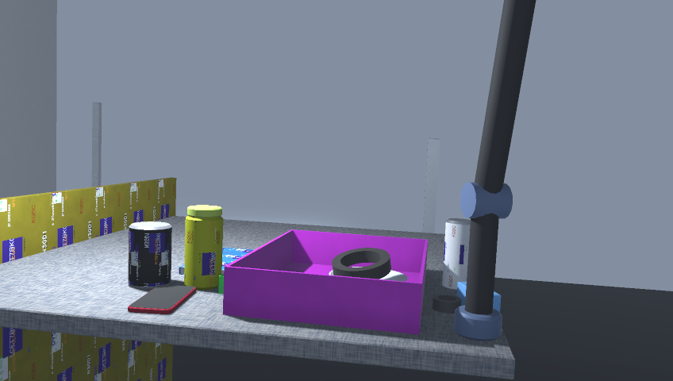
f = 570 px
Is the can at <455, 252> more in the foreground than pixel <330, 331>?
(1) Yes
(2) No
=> 2
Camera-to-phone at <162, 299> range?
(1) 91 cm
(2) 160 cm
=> 1
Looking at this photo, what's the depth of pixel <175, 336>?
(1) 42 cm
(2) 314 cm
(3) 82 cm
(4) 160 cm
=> 3
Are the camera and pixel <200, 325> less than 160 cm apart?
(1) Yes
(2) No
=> 1
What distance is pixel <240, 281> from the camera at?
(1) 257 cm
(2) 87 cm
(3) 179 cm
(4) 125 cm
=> 2
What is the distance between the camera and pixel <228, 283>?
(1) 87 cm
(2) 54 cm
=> 1
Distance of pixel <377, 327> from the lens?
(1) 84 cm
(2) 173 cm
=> 1
